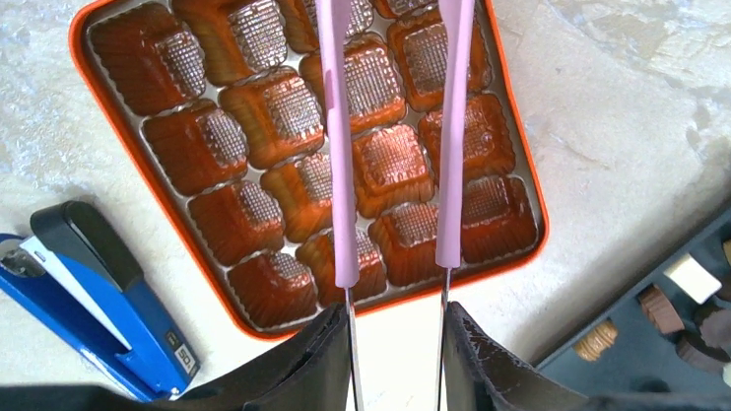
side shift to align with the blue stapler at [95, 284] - Left by 198 millimetres
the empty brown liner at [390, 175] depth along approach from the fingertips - 103 millimetres
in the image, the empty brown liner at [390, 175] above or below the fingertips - Above
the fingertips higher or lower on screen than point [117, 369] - Higher
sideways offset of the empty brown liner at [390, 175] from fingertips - Left by 9 millimetres
